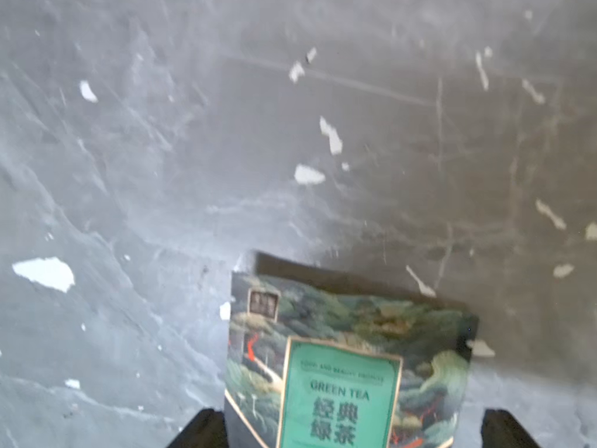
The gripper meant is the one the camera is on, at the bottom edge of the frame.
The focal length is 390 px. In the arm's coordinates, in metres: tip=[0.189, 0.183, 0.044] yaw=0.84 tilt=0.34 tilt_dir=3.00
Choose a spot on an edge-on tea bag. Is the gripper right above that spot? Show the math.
Edge-on tea bag: at (344, 368)
Going straight down, the gripper lands at: (368, 355)
Error right in the image: about -0.008 m
Error up in the image: about -0.005 m
Image right, in the arm's axes = (cos(yaw), sin(yaw)) = (cos(0.84), sin(0.84)) = (0.667, 0.745)
Image up, in the arm's axes = (-sin(yaw), cos(yaw)) = (-0.745, 0.667)
Move = error right * image right + error up * image up = -0.008 * (0.667, 0.745) + (-0.005) * (-0.745, 0.667) = (-0.002, -0.009) m
Target = tip + move = (0.189, 0.183) + (-0.002, -0.009) = (0.187, 0.174) m
Length of the move = sqrt((-0.002)^2 + (-0.009)^2) = 0.009 m
Lined up (within 0.02 m)? 0.009 < 0.02, so yes
